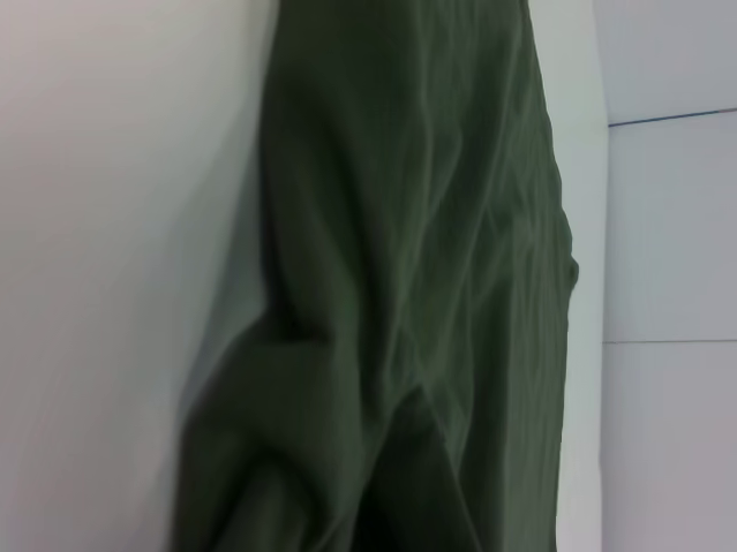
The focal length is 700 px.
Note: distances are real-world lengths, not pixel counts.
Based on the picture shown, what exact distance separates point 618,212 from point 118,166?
40.87 inches

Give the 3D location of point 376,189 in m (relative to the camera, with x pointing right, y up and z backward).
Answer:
(0.002, 0.021, -0.168)

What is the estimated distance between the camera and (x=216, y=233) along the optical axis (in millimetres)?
152

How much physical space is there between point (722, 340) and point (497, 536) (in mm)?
746

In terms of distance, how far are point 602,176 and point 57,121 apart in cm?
98.2

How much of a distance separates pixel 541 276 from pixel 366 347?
368 mm

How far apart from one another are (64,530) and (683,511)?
85.1 cm

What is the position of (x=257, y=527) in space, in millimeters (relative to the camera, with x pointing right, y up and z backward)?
(-22, -51, -143)

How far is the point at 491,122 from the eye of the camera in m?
0.35

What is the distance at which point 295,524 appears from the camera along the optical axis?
0.492 ft

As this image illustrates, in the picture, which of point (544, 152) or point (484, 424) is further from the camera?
point (544, 152)

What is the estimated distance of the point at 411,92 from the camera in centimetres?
17.5

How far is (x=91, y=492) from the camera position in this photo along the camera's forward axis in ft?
0.38

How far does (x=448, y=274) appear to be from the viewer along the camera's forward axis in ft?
0.95

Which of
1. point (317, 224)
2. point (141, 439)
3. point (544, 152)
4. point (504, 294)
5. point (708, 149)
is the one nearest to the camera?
point (141, 439)

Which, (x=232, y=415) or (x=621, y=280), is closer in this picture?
(x=232, y=415)

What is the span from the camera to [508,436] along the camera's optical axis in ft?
1.03

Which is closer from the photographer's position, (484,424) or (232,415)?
(232,415)

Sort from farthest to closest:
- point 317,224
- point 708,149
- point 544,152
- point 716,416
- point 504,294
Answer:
point 708,149 > point 716,416 > point 544,152 > point 504,294 > point 317,224

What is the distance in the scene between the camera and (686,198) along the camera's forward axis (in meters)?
1.04

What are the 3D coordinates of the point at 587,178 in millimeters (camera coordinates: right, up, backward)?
(260, 117, -843)

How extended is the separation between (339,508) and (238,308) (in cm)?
5.0

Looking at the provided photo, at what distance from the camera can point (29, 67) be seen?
110 mm
